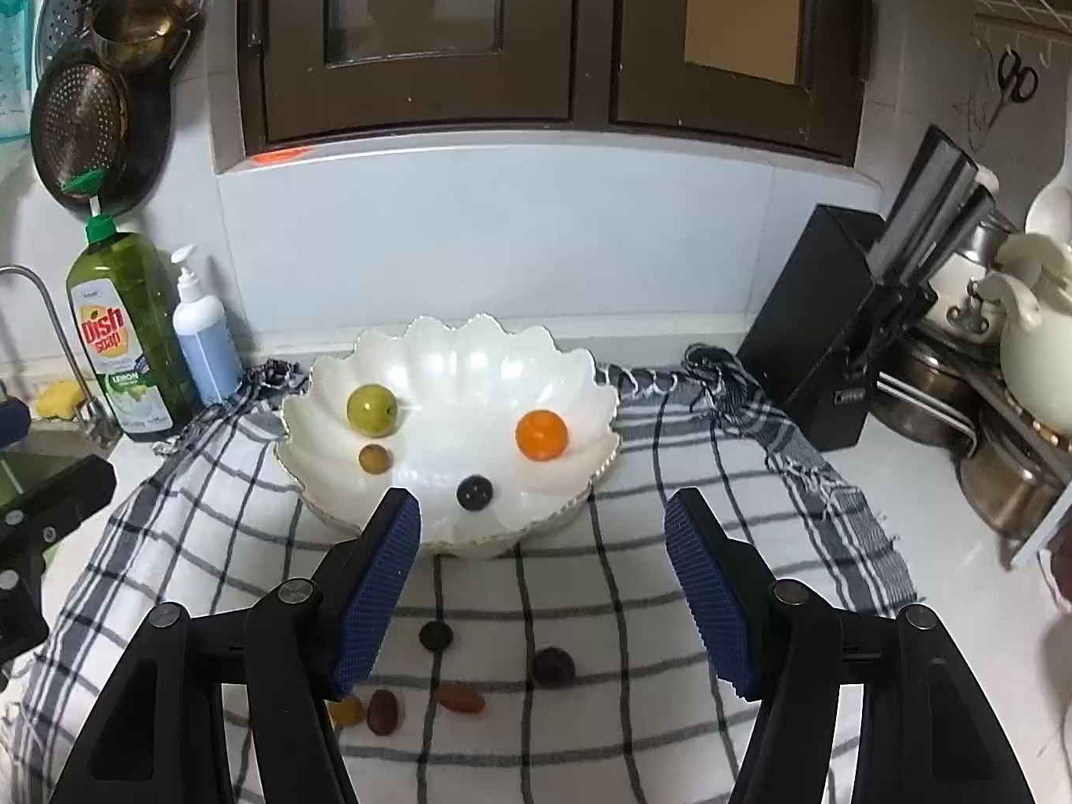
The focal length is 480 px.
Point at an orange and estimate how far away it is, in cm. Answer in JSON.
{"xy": [541, 433], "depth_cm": 40.7}
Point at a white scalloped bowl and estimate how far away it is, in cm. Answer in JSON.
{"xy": [463, 387], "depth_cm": 49.0}
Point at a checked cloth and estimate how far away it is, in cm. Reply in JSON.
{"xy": [624, 755], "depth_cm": 21.5}
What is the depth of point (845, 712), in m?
0.215
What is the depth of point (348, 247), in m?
0.454
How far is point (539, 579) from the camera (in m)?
0.327
